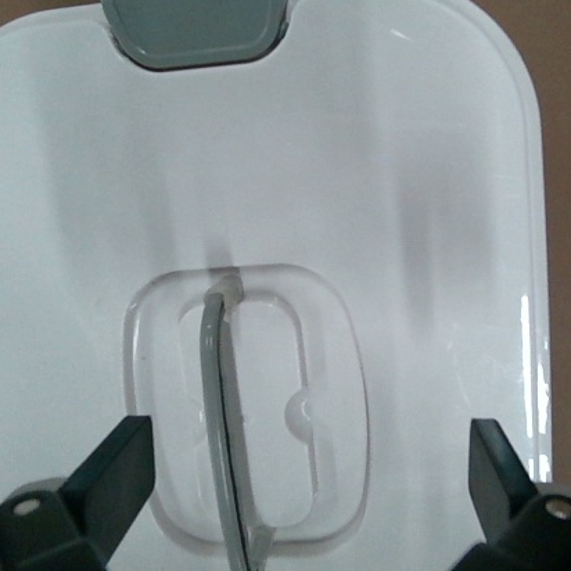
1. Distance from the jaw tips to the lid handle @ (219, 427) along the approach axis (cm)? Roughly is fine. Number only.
3
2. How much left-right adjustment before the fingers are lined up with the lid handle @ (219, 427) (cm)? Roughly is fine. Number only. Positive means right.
-4
